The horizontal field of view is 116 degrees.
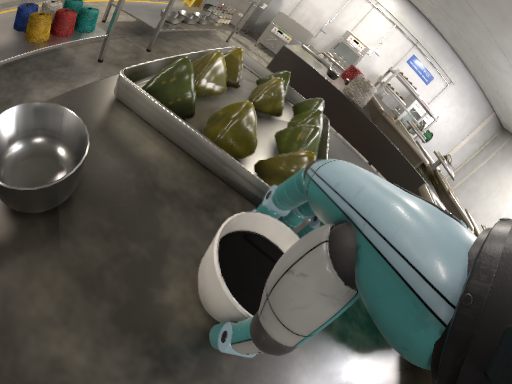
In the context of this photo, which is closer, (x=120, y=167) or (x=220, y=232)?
(x=220, y=232)

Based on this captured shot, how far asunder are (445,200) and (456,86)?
4.59 m

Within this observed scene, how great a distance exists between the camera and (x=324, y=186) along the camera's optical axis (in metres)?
0.11

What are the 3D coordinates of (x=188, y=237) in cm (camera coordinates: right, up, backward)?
(-5.9, -4.0, -21.3)

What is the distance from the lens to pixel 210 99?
0.37 m

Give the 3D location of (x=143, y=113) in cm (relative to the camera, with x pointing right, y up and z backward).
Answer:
(-12.6, 8.8, -25.4)

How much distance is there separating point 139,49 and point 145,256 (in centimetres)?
243.2

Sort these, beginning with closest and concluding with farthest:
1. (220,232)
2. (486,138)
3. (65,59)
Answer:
(220,232) < (65,59) < (486,138)

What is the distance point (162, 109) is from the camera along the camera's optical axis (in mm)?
245

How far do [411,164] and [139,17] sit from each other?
2.60 meters

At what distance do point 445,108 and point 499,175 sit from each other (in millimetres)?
1929

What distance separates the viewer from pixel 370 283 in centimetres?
6.7

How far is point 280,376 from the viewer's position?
0.17 meters

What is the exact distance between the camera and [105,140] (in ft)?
0.71

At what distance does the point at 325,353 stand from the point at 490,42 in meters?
4.49

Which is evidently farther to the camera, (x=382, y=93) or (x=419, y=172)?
(x=382, y=93)

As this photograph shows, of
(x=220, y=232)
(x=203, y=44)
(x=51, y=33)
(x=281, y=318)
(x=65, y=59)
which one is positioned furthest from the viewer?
(x=203, y=44)

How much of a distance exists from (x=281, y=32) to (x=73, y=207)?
495.9 cm

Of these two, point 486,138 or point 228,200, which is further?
point 486,138

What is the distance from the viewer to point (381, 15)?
3.77 m

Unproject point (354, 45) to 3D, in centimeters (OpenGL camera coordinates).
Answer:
(181.4, 269.9, -385.5)

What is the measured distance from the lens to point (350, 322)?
260 mm

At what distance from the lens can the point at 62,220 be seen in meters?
0.15
